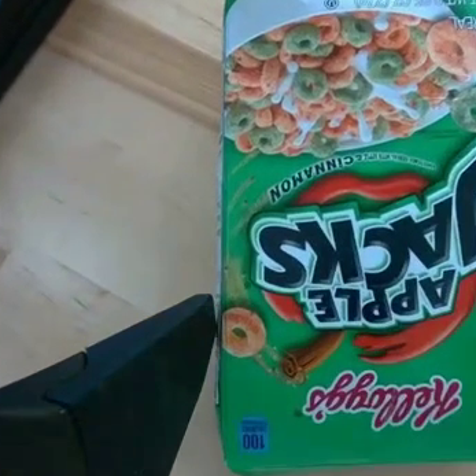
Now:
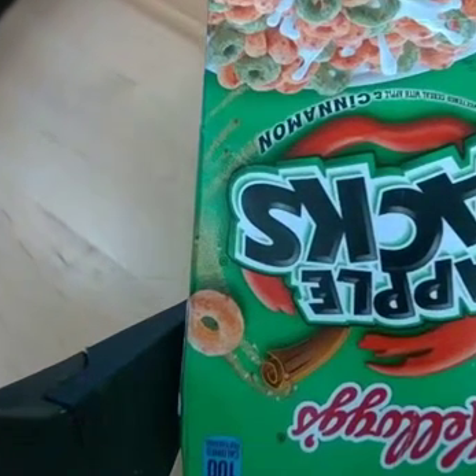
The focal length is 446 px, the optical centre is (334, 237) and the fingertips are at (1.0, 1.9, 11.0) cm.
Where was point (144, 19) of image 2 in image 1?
[133, 95]
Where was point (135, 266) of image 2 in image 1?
[144, 304]
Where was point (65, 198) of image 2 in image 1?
[77, 251]
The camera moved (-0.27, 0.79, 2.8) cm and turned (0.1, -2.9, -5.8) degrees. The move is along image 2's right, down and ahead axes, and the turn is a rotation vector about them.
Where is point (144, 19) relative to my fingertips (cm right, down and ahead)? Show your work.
Match in image 1: (133, 95)
Lens distortion: small
Corrected for the turn = (133, 95) rotated by (-0.1, 2.9, 5.8) degrees = (175, 81)
Shift in y = 81 - 19 = 62 px
Pixels from centre = 81 - 237 = -156 px
Depth = (focal length · move down - pixels from centre · move ahead) / shift = (446 · 0.79 - (-156) · 2.8) / 62 = (352.34 - (-436.8)) / 62 = 789.14 / 62 = 12.7 cm
Right of the camera = (x - centre x) · depth / focal length = (144 - 334) · 12.7 / 446 = -5.4 cm
Down from the camera = (y - centre y) · depth / focal length = (19 - 237) · 12.7 / 446 = -6.2 cm
Offset = (right, down, depth) - fingertips = (-5.4, -6.2, 12.7) - (1.0, 1.9, 11.0) = (-6.4, -8.1, 1.7) cm
If I closed now, would that point be between the fingertips? no
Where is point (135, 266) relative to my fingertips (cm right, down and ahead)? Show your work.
Match in image 1: (144, 304)
Lens distortion: small
Corrected for the turn = (144, 304) rotated by (-0.1, 2.9, 5.8) degrees = (164, 285)
Shift in x = 164 - 135 = 29 px
Pixels from centre = 164 - 334 = -170 px
Depth = (focal length · move right - pixels from centre · move ahead) / shift = (446 · (-0.27) - (-170) · 2.8) / 29 = (-120.42 - (-476)) / 29 = 355.58 / 29 = 12.3 cm
Right of the camera = (x - centre x) · depth / focal length = (135 - 334) · 12.3 / 446 = -5.5 cm
Down from the camera = (y - centre y) · depth / focal length = (266 - 237) · 12.3 / 446 = 0.8 cm
Offset = (right, down, depth) - fingertips = (-5.5, 0.8, 12.3) - (1.0, 1.9, 11.0) = (-6.5, -1.1, 1.3) cm
If I closed now, would that point be between the fingertips? no
